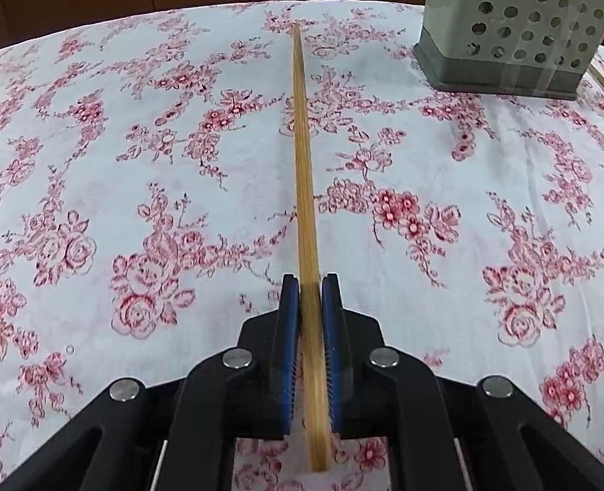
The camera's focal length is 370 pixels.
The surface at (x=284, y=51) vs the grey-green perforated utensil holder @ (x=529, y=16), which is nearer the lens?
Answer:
the grey-green perforated utensil holder @ (x=529, y=16)
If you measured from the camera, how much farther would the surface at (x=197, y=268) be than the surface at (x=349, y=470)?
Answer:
3.9 cm
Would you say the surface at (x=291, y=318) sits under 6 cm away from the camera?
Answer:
no
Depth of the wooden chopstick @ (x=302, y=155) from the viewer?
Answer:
16.2 cm
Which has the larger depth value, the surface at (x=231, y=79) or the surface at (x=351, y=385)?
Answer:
the surface at (x=231, y=79)
